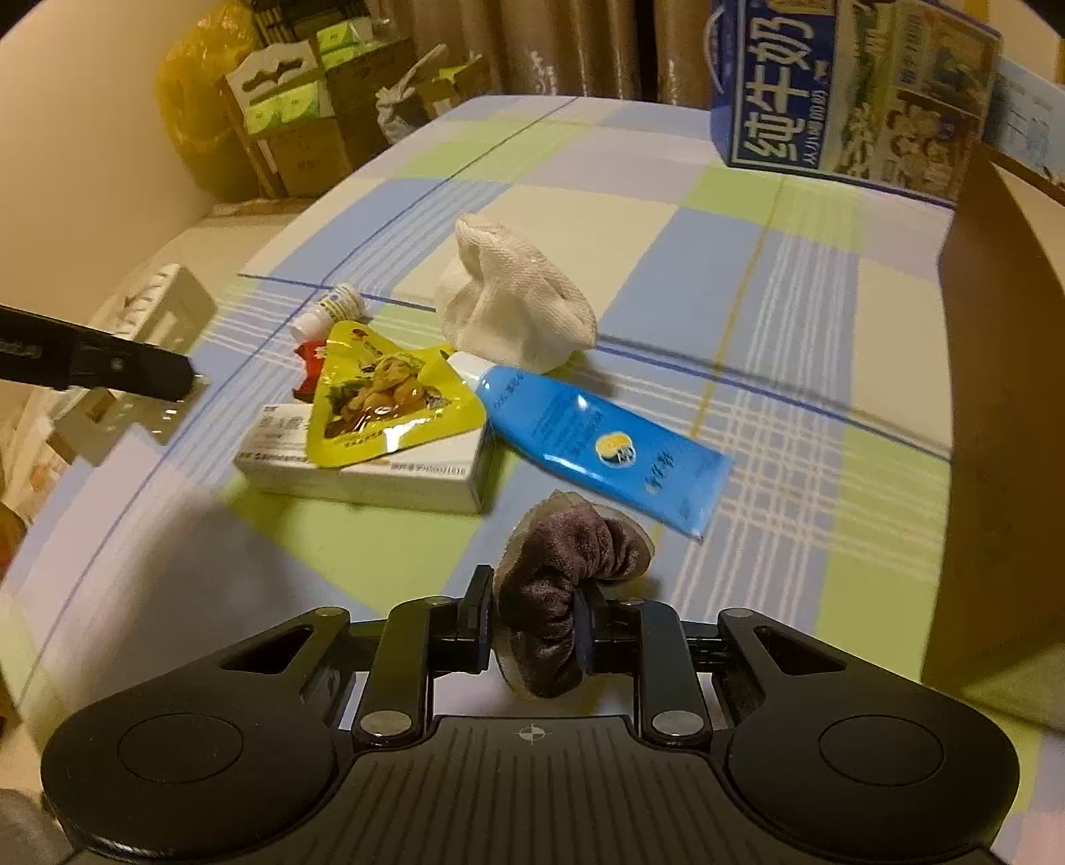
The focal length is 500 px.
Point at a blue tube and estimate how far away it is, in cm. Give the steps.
Position in the image: (574, 434)
Opposite edges: (471, 387), (717, 500)
Apparent span = sqrt((717 - 471)**2 + (500 - 387)**2) = 271 px
Physical span ~ 12.1 cm
Distance = focal length * physical span / apparent span = 500 * 12.1 / 271 = 22.3 cm
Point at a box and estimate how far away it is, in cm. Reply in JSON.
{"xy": [438, 476], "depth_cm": 20.0}
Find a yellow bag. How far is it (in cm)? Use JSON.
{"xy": [383, 398], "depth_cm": 21.7}
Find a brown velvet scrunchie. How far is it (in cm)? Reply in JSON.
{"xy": [567, 541], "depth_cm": 12.3}
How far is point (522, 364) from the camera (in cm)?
25.5
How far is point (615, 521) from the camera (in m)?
0.134
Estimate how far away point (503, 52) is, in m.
1.248
